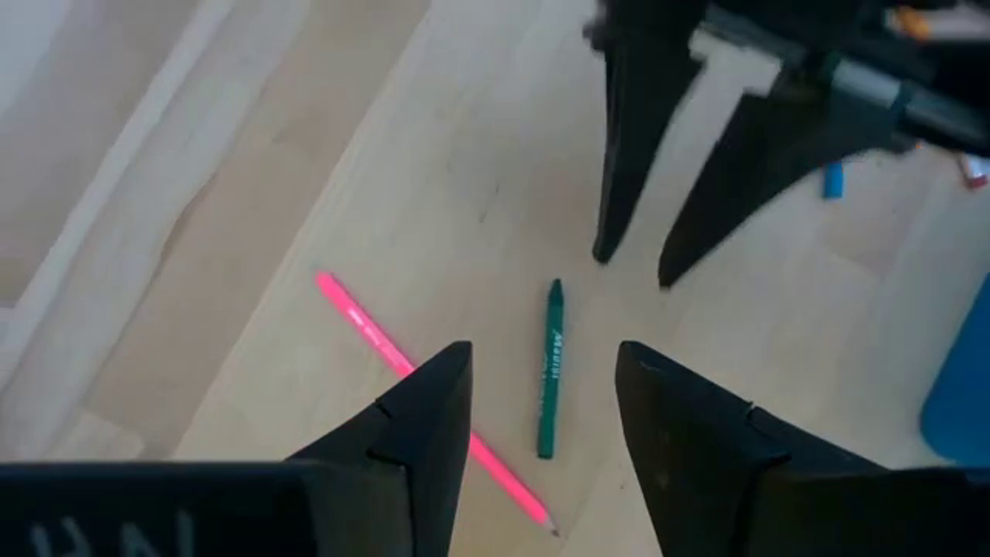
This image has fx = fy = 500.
Query: Along the gripper's pointing direction, how far is the fingertip plane from the green pen (cm)? Round it. Number only.
Result: 12
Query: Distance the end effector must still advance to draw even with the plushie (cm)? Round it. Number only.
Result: not found
